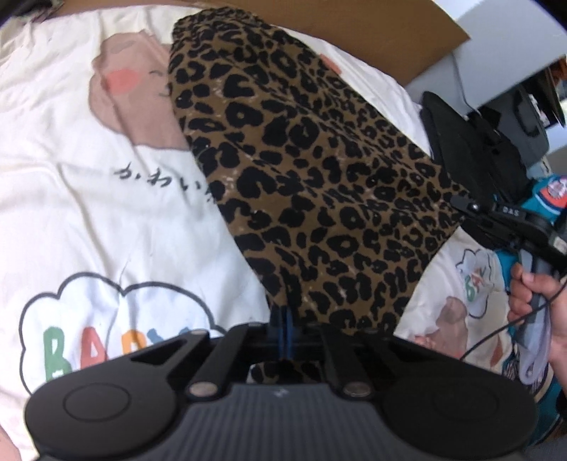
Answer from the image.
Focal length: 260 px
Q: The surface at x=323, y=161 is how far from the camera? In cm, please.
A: 23 centimeters
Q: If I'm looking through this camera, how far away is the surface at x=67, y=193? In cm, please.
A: 13 centimeters
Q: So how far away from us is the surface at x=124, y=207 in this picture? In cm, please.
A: 15 centimeters
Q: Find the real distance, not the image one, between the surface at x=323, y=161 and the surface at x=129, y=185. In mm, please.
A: 167 millimeters
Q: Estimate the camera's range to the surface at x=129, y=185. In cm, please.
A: 16 centimeters
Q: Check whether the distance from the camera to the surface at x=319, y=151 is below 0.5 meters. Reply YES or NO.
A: YES
